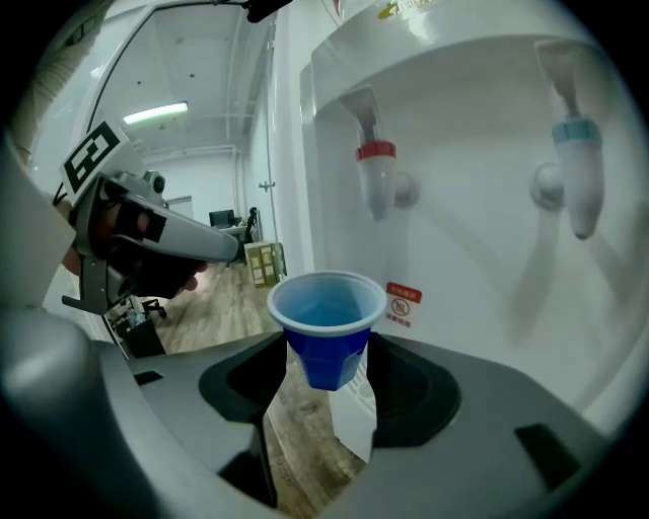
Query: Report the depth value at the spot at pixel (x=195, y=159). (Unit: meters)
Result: roughly 2.78 metres
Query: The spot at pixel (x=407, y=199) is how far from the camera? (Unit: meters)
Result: roughly 0.12 metres
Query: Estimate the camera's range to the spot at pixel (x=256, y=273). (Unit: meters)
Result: roughly 1.63 metres
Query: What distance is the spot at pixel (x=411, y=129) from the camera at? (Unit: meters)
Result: roughly 0.09 metres
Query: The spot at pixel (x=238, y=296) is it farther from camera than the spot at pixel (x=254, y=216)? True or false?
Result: false
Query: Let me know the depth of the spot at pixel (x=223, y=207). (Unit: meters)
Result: roughly 3.40 metres
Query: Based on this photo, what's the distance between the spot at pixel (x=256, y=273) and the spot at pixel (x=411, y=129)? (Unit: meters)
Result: roughly 1.77 metres
